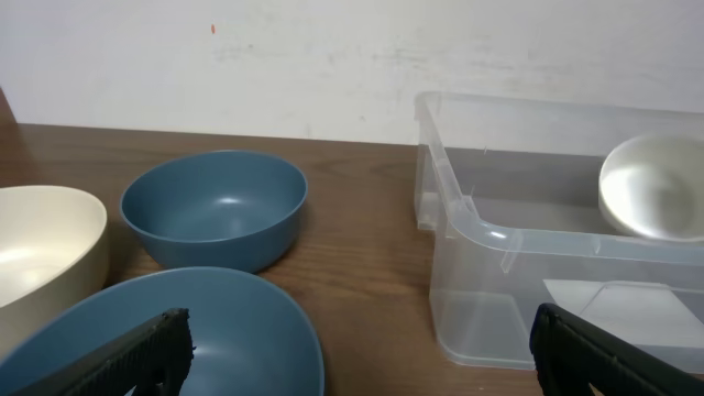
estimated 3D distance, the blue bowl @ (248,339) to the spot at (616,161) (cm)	38.4
